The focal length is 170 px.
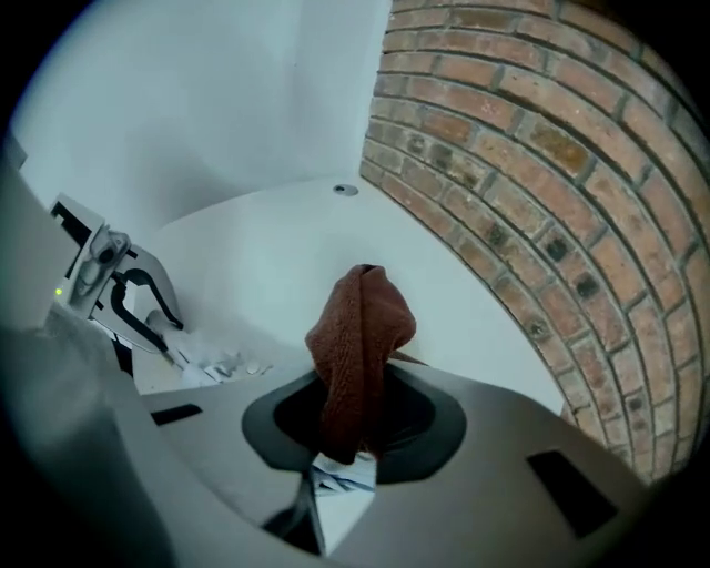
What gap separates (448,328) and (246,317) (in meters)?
0.295

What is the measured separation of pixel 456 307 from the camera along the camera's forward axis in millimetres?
260

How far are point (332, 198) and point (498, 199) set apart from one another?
13.86 inches

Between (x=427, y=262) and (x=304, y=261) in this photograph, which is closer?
(x=304, y=261)

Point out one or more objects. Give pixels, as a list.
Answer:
- brick wall (533,201)
- cloth (361,338)

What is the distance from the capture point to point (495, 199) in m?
0.221

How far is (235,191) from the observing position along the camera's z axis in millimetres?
359

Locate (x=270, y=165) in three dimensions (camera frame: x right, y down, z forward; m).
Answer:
(-0.220, -0.294, 0.362)

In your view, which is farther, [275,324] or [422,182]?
[422,182]

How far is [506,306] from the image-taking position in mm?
266

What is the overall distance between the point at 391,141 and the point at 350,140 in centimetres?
13.4

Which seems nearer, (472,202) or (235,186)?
(472,202)

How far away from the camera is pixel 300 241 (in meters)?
0.295

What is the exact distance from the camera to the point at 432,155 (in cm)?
28.1

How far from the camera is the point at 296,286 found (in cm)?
24.3

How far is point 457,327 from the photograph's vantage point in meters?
0.239

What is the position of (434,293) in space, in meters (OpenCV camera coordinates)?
(0.134, 0.024, 0.270)

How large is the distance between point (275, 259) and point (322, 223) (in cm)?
12.3
